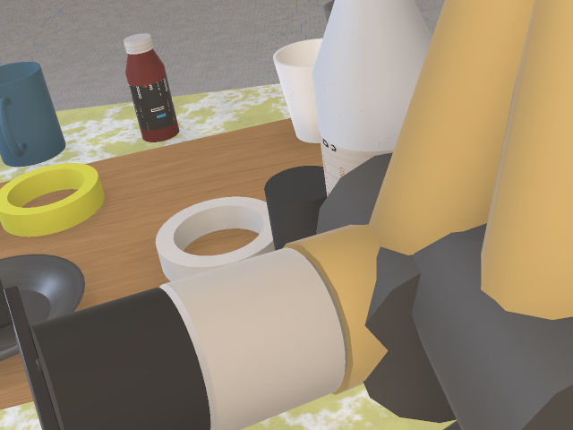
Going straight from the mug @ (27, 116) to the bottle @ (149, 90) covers 0.138 metres.
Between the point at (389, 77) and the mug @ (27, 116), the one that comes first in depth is the point at (389, 77).
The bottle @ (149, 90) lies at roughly 0.797 metres from the camera.
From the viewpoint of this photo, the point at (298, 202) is 0.496 metres away.
